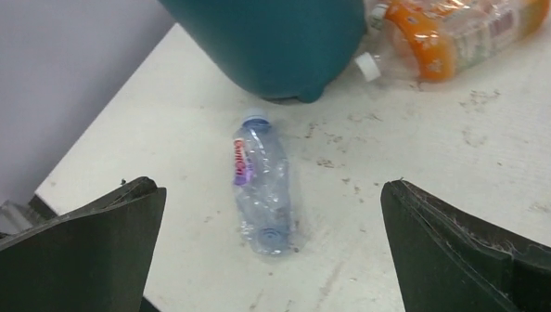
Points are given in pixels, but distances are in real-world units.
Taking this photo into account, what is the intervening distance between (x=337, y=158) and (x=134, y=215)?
0.341 metres

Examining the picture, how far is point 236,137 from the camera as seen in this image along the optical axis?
0.483m

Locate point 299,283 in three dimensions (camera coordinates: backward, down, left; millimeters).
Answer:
(-388, 121, -23)

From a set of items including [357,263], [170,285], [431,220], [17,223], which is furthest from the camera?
[17,223]

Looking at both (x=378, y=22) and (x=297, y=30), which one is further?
(x=378, y=22)

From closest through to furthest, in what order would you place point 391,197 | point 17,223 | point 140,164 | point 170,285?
point 391,197 < point 170,285 < point 140,164 < point 17,223

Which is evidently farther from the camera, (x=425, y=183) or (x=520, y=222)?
(x=425, y=183)

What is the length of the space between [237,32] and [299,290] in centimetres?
26.0

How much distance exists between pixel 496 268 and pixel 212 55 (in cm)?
43.3

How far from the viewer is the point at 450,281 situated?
0.094 metres

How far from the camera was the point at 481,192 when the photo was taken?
0.356 metres

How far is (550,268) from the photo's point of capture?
0.219 ft

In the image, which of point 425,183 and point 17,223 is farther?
point 17,223

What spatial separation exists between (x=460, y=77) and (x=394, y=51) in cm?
7.7

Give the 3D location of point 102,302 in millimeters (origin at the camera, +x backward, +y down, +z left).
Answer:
(-101, 36, 43)

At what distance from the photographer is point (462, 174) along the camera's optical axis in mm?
372

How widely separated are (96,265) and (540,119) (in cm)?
39.9

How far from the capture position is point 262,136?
0.468m

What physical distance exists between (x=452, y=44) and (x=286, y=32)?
164mm

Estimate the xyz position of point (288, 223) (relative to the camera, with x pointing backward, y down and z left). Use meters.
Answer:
(-0.407, 0.067, -0.014)

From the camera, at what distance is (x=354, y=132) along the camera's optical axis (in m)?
0.453

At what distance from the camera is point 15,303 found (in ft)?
0.221

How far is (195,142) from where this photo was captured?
1.851 feet
